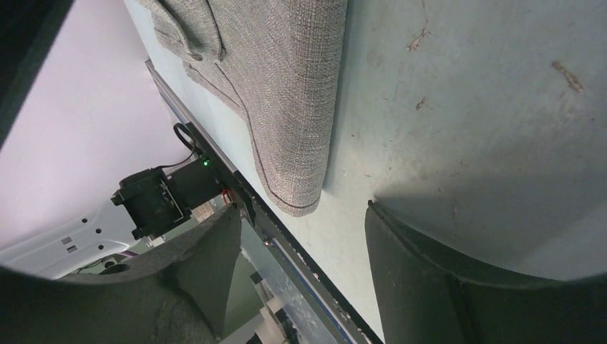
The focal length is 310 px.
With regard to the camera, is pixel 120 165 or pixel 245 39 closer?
pixel 245 39

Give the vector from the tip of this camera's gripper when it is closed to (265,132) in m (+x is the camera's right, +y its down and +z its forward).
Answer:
(-0.019, -0.038, 0.010)

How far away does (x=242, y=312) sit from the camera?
6.328ft

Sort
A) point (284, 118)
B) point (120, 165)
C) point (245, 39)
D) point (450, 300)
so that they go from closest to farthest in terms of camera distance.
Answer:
point (450, 300), point (284, 118), point (245, 39), point (120, 165)

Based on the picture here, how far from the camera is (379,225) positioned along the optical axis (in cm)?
12.1

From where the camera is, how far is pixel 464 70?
77 mm

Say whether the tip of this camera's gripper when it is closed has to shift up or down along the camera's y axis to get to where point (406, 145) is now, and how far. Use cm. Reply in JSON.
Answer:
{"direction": "up", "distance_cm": 2.6}

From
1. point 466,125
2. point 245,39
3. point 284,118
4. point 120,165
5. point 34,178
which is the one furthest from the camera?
point 120,165

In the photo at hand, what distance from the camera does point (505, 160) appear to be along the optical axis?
8.0 cm

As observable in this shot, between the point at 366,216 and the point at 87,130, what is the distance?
0.675 m

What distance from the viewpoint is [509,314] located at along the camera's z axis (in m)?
0.050

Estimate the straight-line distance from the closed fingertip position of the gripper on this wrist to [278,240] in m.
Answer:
0.248

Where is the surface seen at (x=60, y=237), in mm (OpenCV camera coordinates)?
(-264, 70, 327)

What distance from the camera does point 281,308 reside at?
0.822 meters

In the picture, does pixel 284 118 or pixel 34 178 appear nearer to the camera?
pixel 284 118

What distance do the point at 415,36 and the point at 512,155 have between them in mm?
40

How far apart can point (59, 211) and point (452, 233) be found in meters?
0.841

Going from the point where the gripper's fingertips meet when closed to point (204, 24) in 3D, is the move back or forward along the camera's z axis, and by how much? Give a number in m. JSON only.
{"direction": "forward", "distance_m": 0.040}

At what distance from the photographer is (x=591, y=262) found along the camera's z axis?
0.244 ft

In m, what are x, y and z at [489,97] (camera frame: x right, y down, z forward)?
(0.045, -0.018, 0.075)

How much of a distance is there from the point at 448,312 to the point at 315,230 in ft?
0.597

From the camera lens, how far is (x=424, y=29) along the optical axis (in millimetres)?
80

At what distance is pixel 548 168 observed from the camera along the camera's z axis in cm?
7.2

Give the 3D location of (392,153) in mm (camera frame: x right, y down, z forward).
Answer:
(33, -7, 117)

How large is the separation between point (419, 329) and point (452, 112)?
0.059m

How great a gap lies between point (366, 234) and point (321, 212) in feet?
0.230

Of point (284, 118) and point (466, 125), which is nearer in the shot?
point (466, 125)
